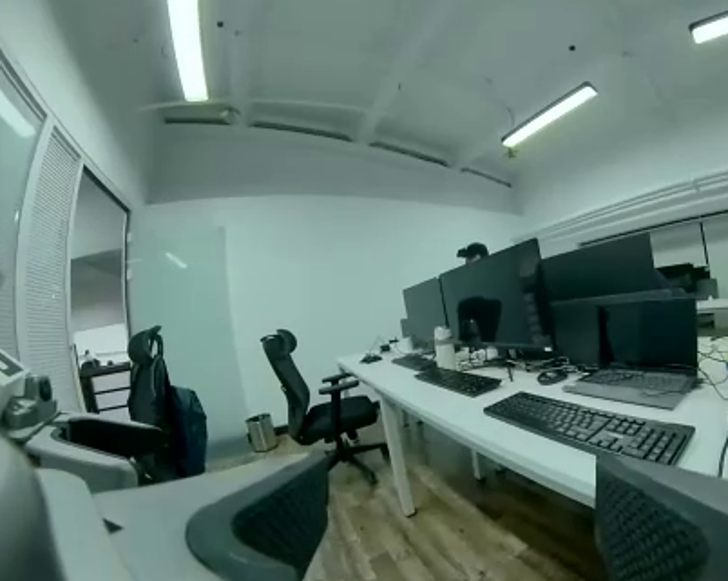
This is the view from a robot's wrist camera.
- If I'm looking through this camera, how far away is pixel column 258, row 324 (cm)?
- 284.6 cm
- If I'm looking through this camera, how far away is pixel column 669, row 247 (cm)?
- 204.6 cm
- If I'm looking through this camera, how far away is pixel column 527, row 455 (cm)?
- 35.4 cm
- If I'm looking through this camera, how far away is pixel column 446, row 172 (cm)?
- 392.4 cm
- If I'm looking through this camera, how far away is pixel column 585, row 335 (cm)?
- 70.4 cm
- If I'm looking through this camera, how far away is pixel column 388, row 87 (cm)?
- 263.7 cm
